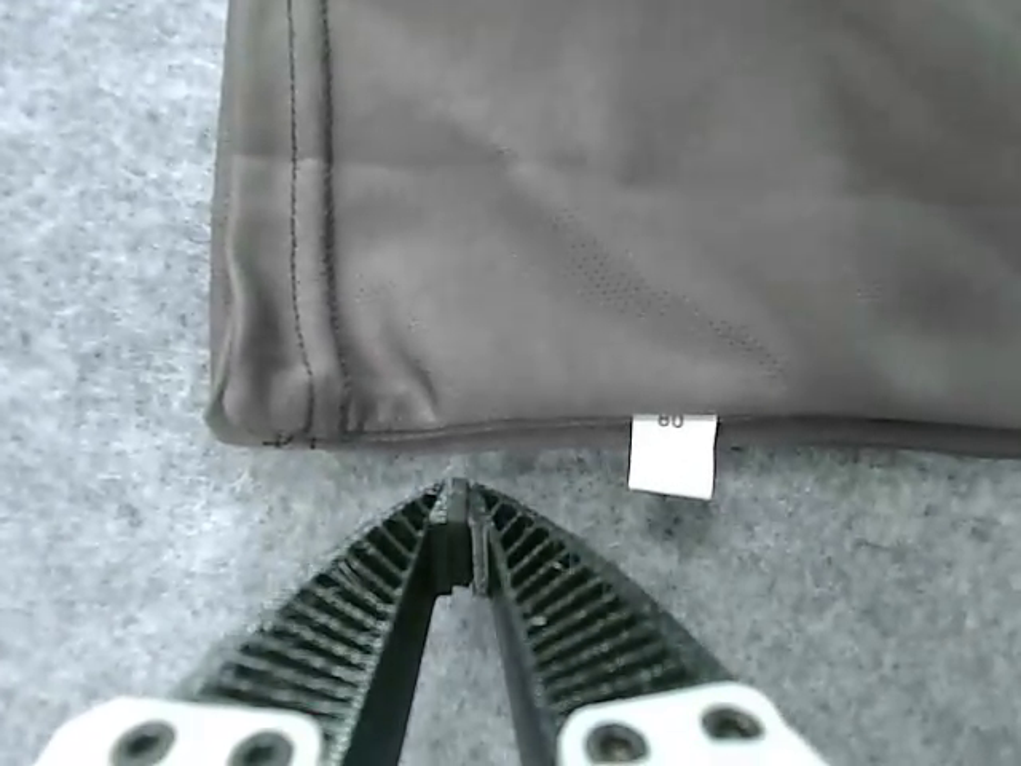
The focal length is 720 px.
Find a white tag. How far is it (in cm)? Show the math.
Pixel: (674, 454)
Endpoints: (628, 453), (713, 458)
Size in pixels = sqrt((713 - 628)**2 + (458 - 453)**2) = 85 px
Real size ~ 1.4 cm
Depth = focal length * real size / size in pixels = 720 * 1.4 / 85 = 11.9 cm
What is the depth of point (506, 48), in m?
0.141
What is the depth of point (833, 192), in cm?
13.8
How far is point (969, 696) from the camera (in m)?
0.133
